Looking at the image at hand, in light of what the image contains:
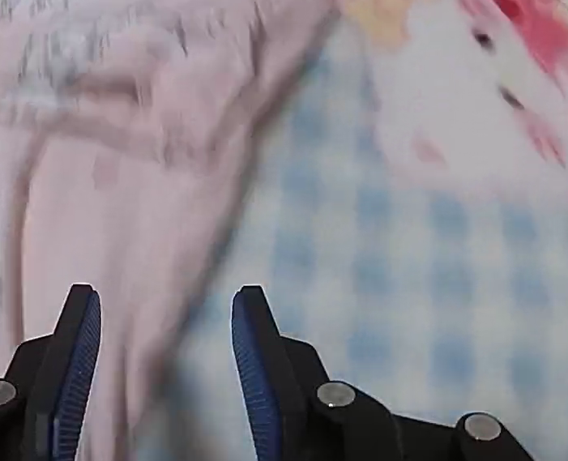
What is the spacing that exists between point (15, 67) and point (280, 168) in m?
0.120

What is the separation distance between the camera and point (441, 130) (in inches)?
7.21

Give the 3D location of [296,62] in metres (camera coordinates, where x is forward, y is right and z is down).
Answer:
(0.190, 0.006, -0.065)

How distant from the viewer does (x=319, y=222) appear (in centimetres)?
17.0

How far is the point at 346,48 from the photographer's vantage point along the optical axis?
0.645ft

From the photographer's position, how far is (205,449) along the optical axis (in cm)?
14.1

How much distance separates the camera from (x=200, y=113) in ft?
0.568

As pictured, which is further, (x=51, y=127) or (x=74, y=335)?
(x=51, y=127)

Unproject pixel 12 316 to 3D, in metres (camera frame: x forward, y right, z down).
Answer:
(0.147, -0.088, 0.031)

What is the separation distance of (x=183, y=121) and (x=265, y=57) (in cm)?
4.3

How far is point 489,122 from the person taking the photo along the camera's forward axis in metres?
0.183

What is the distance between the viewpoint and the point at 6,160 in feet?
0.550

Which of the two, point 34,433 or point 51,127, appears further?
point 51,127

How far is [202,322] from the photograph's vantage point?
0.154 meters

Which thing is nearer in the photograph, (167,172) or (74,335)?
(74,335)

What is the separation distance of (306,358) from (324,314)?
0.202 feet

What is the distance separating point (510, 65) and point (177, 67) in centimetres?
14.4
